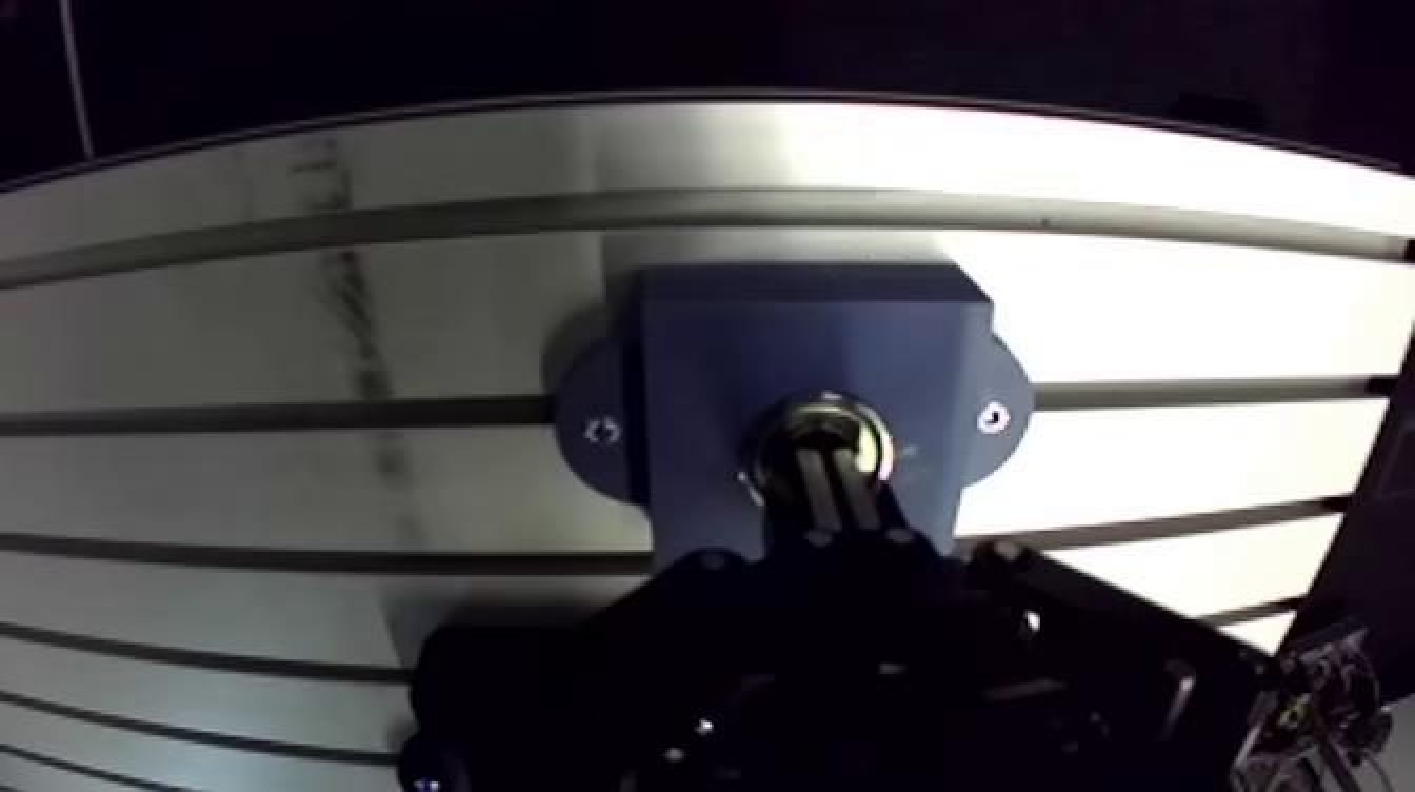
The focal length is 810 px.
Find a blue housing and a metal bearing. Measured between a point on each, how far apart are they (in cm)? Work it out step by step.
Blue housing: at (716, 359), depth ≈ 16.6 cm
Metal bearing: at (801, 422), depth ≈ 17.0 cm
Offset across the image ≈ 2.2 cm
Depth offset = 17.0 − 16.6 = 0.4 cm
Distance = √(offset across the image² + depth offset²) = √(2.2² + 0.4²) = 2.2 cm
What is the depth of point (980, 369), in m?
0.171
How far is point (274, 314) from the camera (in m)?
0.184
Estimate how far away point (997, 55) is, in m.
0.161
